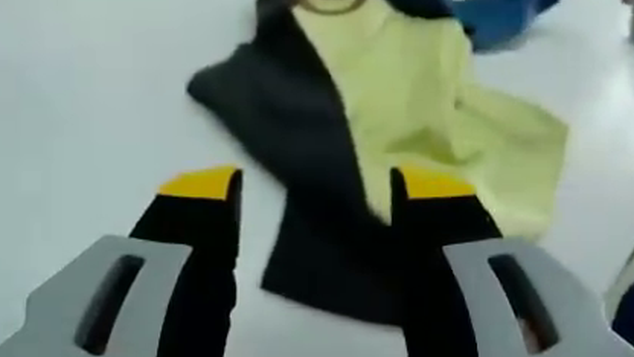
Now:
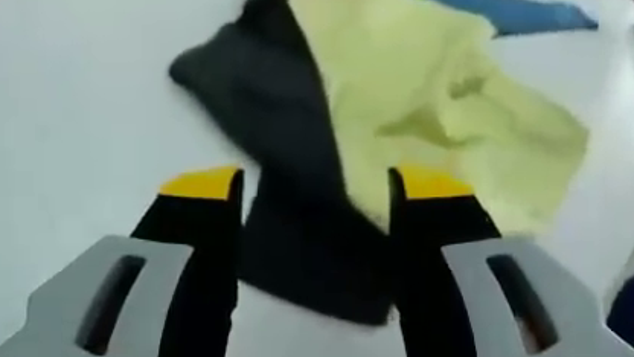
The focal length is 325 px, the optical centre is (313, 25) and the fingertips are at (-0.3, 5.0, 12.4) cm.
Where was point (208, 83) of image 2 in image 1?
[227, 101]
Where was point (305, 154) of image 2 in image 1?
[328, 171]
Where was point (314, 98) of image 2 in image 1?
[332, 115]
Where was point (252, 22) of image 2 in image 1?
[266, 42]
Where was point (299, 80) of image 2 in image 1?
[316, 97]
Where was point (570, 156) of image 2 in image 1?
[566, 164]
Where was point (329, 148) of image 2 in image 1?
[351, 164]
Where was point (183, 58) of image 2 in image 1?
[201, 76]
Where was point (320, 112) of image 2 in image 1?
[340, 128]
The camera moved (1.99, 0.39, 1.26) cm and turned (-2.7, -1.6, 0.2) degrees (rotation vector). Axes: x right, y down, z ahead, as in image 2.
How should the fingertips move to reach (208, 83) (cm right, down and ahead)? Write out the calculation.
Match in image 1: (227, 101)
Lens distortion: small
Without the rotation = (227, 101) rotated by (2.7, 1.6, -0.2) degrees = (238, 85)
Disparity in x = 238 - 208 = 30 px
Pixels from centre = 238 - 313 = -75 px
Depth = (focal length · move right - pixels from centre · move ahead) / disparity = (325 · 1.99 - (-75) · 1.26) / 30 = (646.75 - (-94.5)) / 30 = 741.25 / 30 = 24.7 cm
Right of the camera ≈ -8.5 cm
Down from the camera ≈ 4.6 cm
Offset = (right, down, depth) - fingertips = (-8.5, 4.6, 24.7) - (-0.3, 5.0, 12.4) = (-8.2, -0.4, 12.3) cm
Between the fingers? no
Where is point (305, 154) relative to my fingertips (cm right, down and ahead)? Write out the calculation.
Match in image 1: (328, 171)
Lens distortion: small
Without the rotation = (328, 171) rotated by (2.7, 1.6, -0.2) degrees = (337, 153)
Disparity in x = 337 - 305 = 32 px
Pixels from centre = 337 - 313 = 24 px
Depth = (focal length · move right - pixels from centre · move ahead) / disparity = (325 · 1.99 - 24 · 1.26) / 32 = (646.75 - 30.24) / 32 = 616.51 / 32 = 19.3 cm
Right of the camera ≈ -0.5 cm
Down from the camera ≈ 8.1 cm
Offset = (right, down, depth) - fingertips = (-0.5, 8.1, 19.3) - (-0.3, 5.0, 12.4) = (-0.2, 3.1, 6.9) cm
Between the fingers? no
